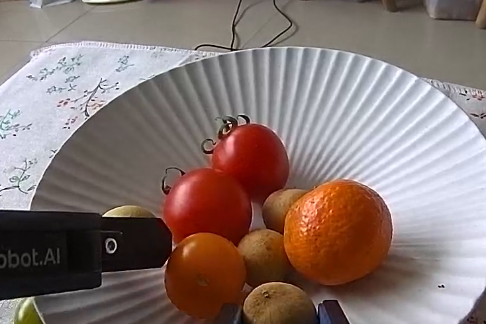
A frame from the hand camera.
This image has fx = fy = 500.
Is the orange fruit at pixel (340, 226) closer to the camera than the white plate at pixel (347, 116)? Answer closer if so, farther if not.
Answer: closer
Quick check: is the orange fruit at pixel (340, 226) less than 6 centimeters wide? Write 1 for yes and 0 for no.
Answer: 1
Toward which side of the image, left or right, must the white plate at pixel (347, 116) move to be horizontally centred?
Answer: left
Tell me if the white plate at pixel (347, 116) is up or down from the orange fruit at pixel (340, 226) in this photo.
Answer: up
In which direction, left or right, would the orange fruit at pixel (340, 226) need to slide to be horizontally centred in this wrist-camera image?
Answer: left
